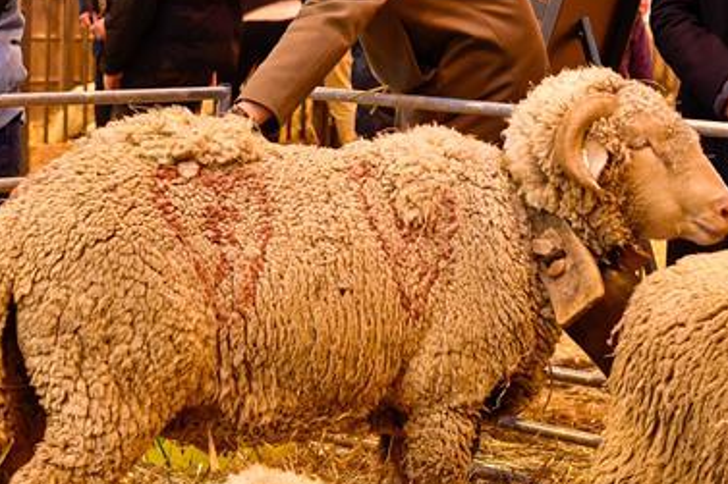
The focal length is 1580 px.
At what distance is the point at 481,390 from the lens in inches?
109

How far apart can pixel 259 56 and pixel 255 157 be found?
11.1 ft

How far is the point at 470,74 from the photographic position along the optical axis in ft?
11.2

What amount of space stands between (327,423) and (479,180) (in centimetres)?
50

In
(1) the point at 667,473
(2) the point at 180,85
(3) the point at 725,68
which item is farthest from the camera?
(2) the point at 180,85

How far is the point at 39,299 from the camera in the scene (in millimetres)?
2633

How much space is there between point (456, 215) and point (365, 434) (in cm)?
111

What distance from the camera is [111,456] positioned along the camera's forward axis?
103 inches

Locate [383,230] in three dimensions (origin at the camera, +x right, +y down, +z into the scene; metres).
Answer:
(0.03, -0.02, 2.75)

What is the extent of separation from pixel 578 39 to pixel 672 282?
143cm

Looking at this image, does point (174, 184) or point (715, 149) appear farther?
point (715, 149)

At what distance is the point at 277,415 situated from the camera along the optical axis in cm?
272

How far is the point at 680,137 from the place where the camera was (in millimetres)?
2830

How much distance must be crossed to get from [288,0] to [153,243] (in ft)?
12.2

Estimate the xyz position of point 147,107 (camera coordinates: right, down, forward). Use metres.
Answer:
(-0.66, -0.42, 4.90)

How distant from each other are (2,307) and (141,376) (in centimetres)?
27

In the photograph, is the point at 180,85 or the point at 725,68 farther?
the point at 180,85

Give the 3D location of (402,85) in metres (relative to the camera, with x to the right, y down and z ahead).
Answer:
(0.09, -0.35, 3.57)

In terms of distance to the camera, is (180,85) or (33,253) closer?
(33,253)

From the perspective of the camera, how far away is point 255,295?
267cm

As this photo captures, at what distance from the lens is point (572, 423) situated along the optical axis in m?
4.73

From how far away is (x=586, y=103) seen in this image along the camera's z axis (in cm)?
275

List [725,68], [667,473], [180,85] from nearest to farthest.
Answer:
[667,473], [725,68], [180,85]
